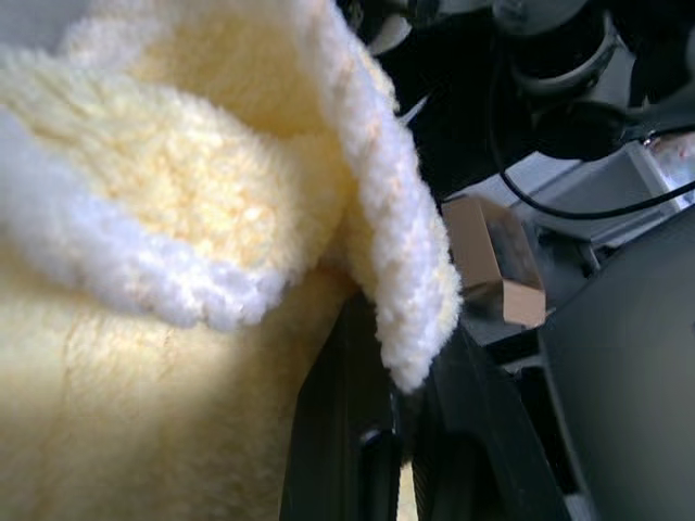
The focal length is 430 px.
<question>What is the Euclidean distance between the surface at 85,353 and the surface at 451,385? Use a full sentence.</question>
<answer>Taking depth into account, the surface at 85,353 and the surface at 451,385 are 6.4 cm apart.</answer>
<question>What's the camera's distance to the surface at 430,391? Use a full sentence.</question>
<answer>Along the camera's viewing axis, the surface at 430,391 is 6.4 cm out.</answer>
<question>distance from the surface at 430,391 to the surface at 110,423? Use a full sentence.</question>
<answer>Going straight from the surface at 430,391 to the surface at 110,423 covers 5.7 cm.</answer>
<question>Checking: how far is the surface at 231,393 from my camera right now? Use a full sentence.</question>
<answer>From the viewpoint of this photo, the surface at 231,393 is 8.1 cm away.</answer>
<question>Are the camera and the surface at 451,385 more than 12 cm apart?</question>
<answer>no</answer>
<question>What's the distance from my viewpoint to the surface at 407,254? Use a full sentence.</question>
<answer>The distance from the camera to the surface at 407,254 is 6.3 cm.</answer>
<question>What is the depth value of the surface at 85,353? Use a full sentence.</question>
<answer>The surface at 85,353 lies at roughly 7.7 cm from the camera.</answer>
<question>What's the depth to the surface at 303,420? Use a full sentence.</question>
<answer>The distance from the camera to the surface at 303,420 comes out to 6.3 cm.</answer>
